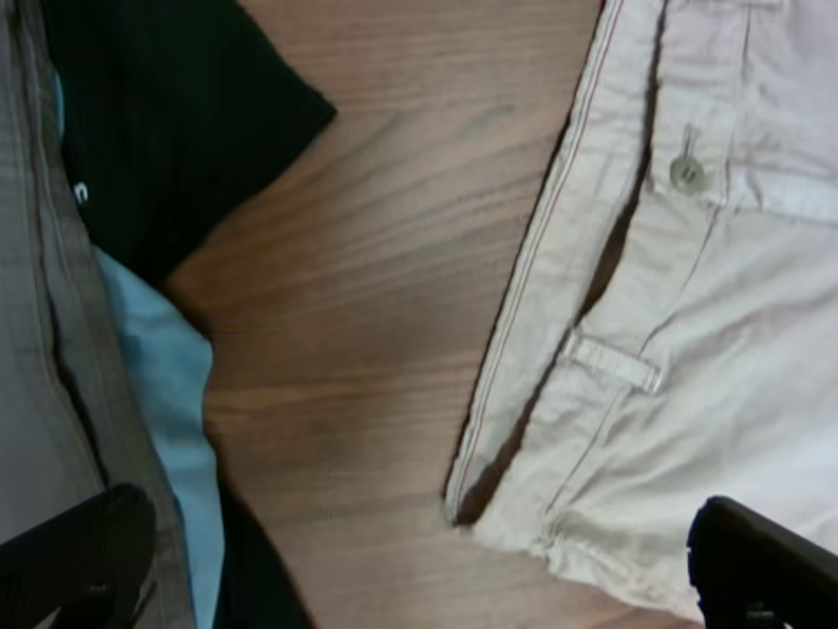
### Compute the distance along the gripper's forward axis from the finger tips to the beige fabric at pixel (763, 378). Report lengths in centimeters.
approximately 19.3 cm

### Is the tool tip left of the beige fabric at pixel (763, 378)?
yes

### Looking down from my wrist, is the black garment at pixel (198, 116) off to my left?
yes

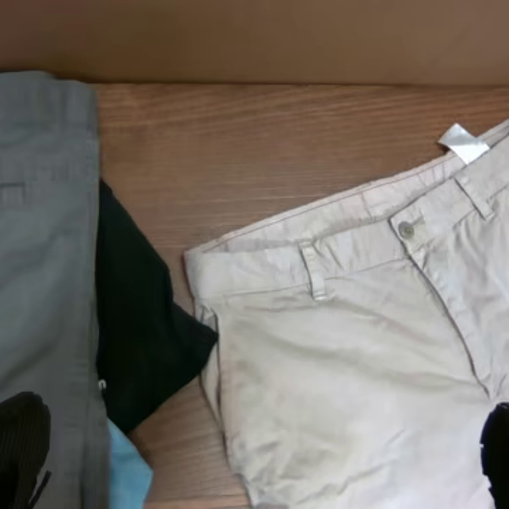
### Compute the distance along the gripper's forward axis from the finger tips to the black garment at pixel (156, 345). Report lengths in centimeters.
approximately 24.9 cm

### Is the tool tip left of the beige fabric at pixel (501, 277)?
yes

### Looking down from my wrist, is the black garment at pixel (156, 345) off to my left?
yes

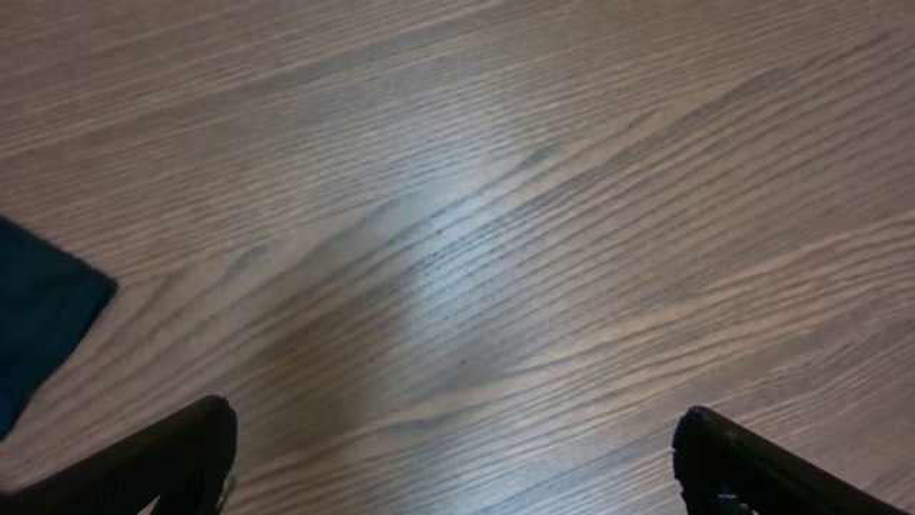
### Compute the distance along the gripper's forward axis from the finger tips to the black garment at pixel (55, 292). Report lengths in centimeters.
approximately 14.4 cm

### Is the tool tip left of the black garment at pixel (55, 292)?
no

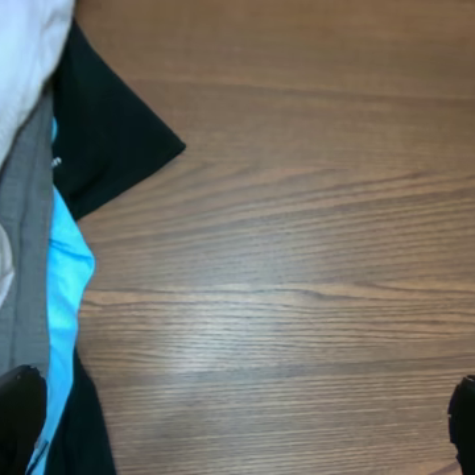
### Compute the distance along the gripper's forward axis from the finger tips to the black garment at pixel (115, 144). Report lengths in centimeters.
approximately 32.0 cm

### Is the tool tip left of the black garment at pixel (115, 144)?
no

